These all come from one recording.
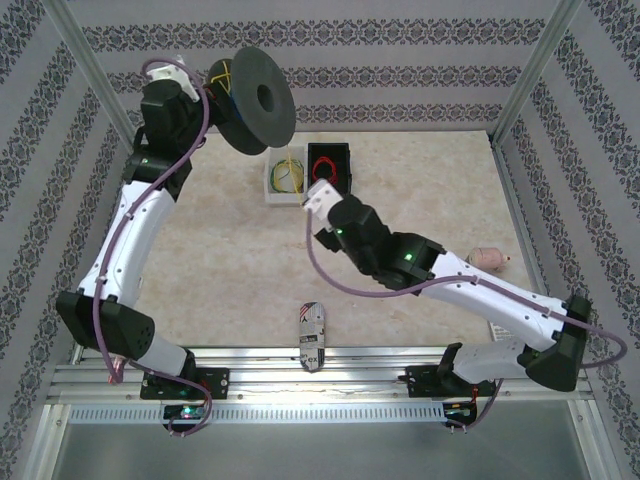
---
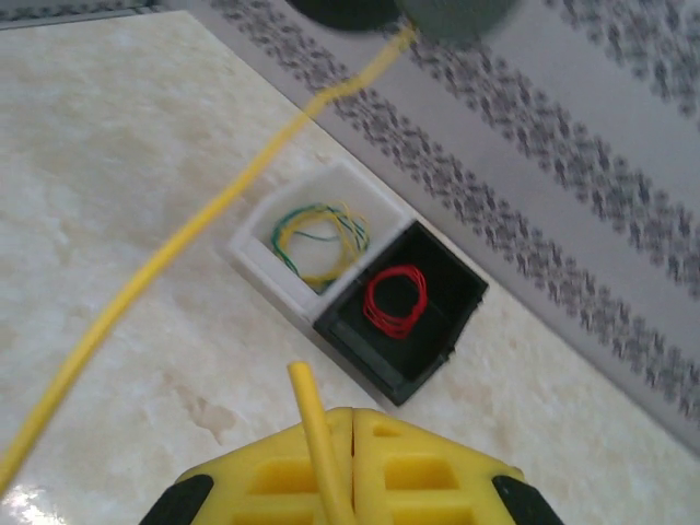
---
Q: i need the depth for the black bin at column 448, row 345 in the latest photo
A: 431 mm.
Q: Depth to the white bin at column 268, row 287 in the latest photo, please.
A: 440 mm.
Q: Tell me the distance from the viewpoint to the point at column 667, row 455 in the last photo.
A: 596 mm.
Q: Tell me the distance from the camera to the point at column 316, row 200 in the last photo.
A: 537 mm.
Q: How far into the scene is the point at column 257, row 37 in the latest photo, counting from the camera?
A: 659 mm.
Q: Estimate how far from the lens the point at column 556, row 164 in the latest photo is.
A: 529 mm.
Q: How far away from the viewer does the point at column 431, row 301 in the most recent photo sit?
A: 558 mm.
